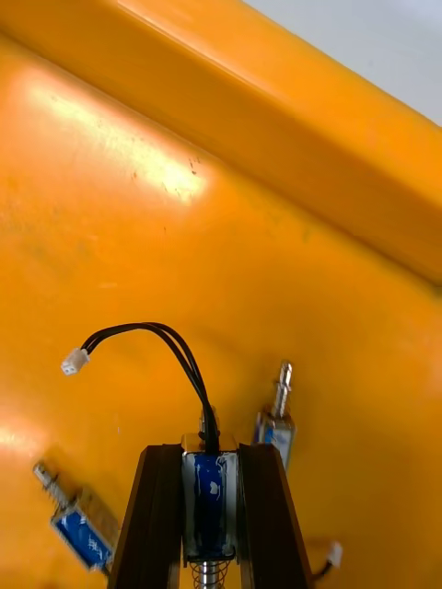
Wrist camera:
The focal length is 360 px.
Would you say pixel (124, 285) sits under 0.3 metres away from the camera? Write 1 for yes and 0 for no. 1
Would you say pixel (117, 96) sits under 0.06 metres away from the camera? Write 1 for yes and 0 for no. 0
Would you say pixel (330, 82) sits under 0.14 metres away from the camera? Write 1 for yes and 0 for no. 1
